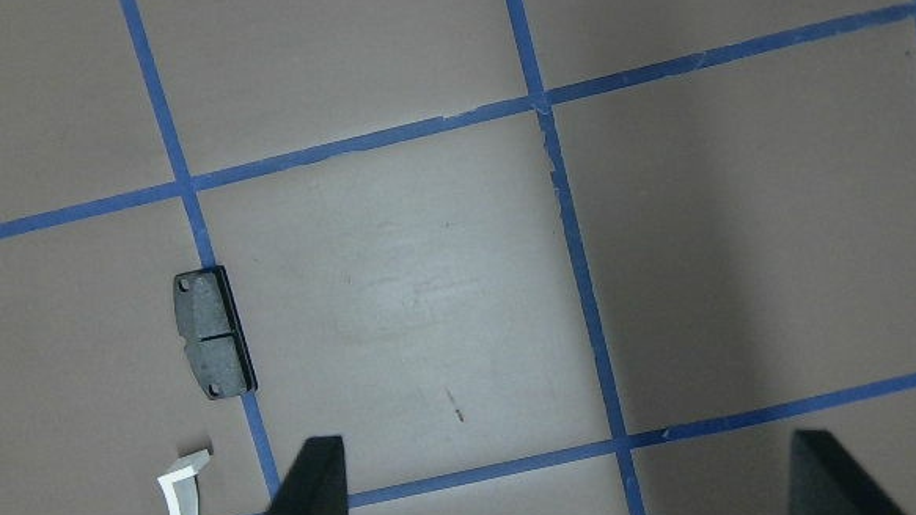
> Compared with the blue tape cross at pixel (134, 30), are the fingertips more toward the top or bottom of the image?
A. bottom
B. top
A
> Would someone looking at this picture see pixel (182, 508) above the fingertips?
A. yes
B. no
B
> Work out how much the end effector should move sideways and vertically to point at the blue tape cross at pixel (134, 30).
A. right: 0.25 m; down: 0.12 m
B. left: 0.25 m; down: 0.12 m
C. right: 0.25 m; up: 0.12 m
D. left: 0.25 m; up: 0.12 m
D
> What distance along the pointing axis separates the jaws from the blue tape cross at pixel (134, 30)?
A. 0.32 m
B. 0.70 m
A
